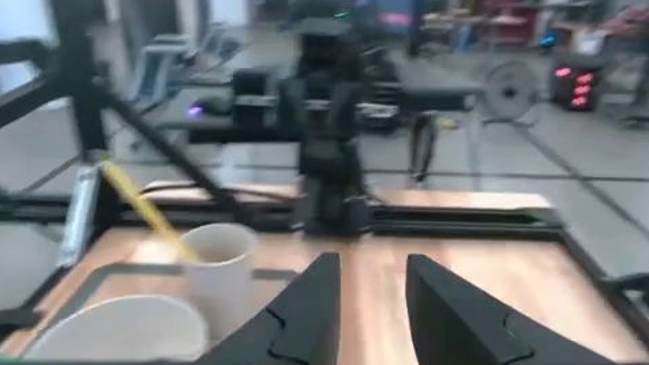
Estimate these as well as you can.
(1) I need to know which is nearer the camera, point x=327, y=72 or point x=420, y=168. Answer in a sentence.
Solution: Of point x=327, y=72 and point x=420, y=168, nearest the camera position is point x=327, y=72.
(2) For point x=511, y=157 and point x=398, y=200, whose distance to the camera is larger? Answer in a sentence.
Solution: Of point x=511, y=157 and point x=398, y=200, the one with the larger depth is point x=511, y=157.
(3) Give the depth of point x=184, y=53 relative to the camera. (Unit: m) Answer in a sentence.
Solution: The camera sees point x=184, y=53 at a depth of 3.515m.
(4) How far is point x=367, y=90 located from point x=184, y=53 (m)? Answer in a sentence.
Solution: Point x=367, y=90 and point x=184, y=53 are 3.354m apart.
